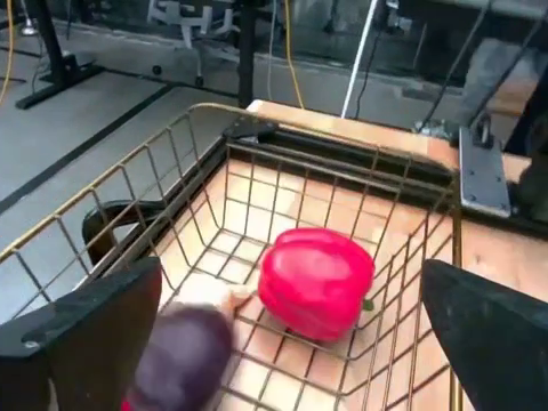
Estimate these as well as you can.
The difference in camera distance, the spot at pixel x=335, y=140 minus the spot at pixel x=308, y=380, is 22.7 centimeters.
The spot at pixel x=440, y=128 lies at a distance from the spot at pixel x=498, y=217 of about 22.1 centimeters.
Measured from the camera, the farther of the spot at pixel x=498, y=217 and the spot at pixel x=112, y=112 is the spot at pixel x=112, y=112.
The camera is separated from the spot at pixel x=249, y=243 by 36.5 centimeters.
Looking through the camera, the spot at pixel x=148, y=89 is about 249.4 centimeters away.
The distance between the camera and the spot at pixel x=440, y=128 comes out to 57.6 centimeters.
Measured point to point, the spot at pixel x=335, y=140 and the spot at pixel x=148, y=89 are 231.9 centimeters apart.
As the crow flies, the spot at pixel x=308, y=380 to the spot at pixel x=249, y=243 is 14.2 centimeters.
